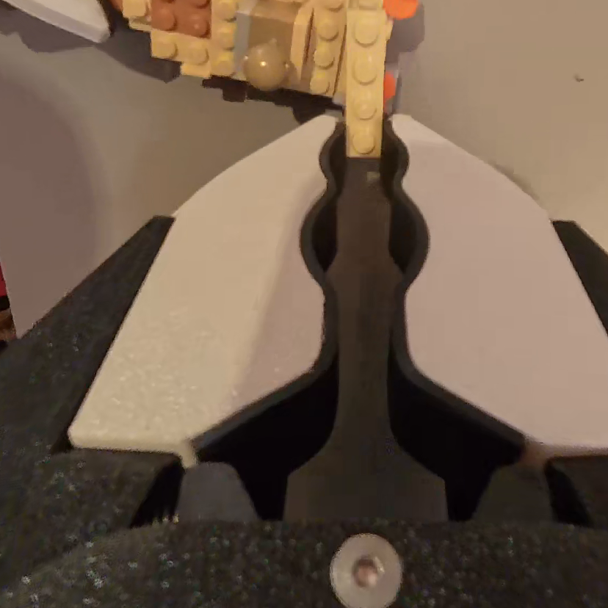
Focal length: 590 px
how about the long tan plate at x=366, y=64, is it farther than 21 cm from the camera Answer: no
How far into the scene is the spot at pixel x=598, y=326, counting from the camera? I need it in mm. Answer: 77 mm
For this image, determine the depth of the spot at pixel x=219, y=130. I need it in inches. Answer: 7.1 in
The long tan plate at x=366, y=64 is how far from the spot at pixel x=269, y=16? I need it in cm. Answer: 2.8 cm
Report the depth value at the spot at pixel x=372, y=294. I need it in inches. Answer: 6.5 in
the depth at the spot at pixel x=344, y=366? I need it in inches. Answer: 6.6 in
